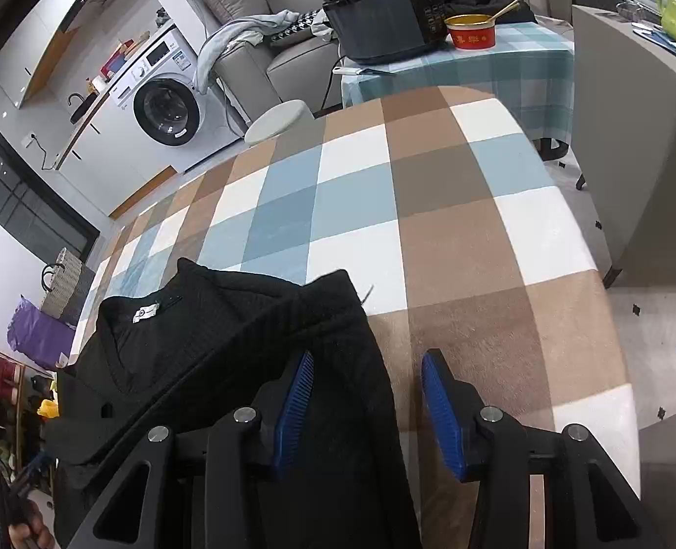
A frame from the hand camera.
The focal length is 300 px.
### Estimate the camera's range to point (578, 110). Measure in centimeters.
44.8

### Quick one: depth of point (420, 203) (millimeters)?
198

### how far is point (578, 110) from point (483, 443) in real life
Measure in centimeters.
76.5

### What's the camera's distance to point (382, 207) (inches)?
8.3

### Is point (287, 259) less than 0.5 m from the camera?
yes

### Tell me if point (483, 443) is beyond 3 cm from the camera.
yes

